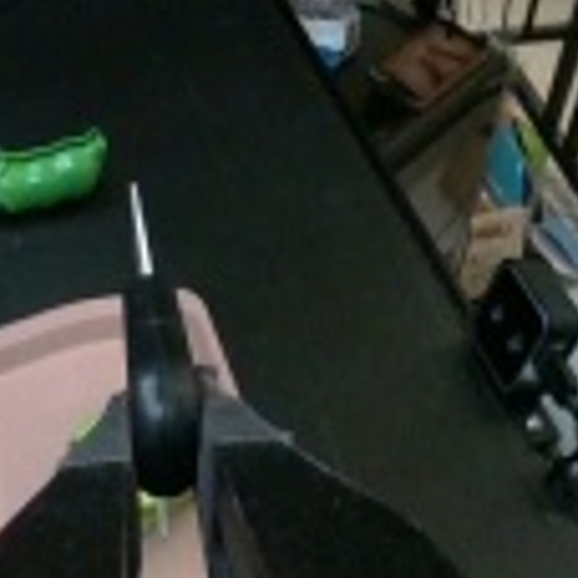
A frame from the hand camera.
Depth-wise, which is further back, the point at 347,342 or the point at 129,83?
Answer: The point at 129,83.
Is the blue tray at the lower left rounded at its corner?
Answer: The corner is rounded, but the tray is pink.
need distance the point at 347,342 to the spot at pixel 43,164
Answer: 197mm.
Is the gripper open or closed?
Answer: The gripper is closed around a black handle with a thin metal tip.
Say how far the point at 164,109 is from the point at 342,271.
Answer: 163mm.
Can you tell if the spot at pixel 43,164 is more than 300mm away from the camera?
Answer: Yes.
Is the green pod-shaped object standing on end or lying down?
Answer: It is lying down on the dark surface.
